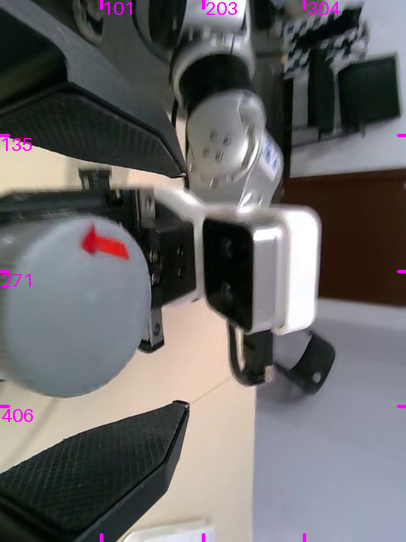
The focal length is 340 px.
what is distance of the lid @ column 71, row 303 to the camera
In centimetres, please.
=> approximately 7.6 cm
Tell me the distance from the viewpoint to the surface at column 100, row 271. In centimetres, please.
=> approximately 8.2 cm
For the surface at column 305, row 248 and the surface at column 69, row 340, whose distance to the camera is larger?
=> the surface at column 305, row 248
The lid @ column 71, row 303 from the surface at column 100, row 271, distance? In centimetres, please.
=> approximately 1.0 cm
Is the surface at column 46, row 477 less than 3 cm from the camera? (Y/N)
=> N
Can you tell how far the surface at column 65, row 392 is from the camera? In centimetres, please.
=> approximately 8.2 cm
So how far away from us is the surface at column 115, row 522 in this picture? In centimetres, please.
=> approximately 6.2 cm
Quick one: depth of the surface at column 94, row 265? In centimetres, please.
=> approximately 8.0 cm
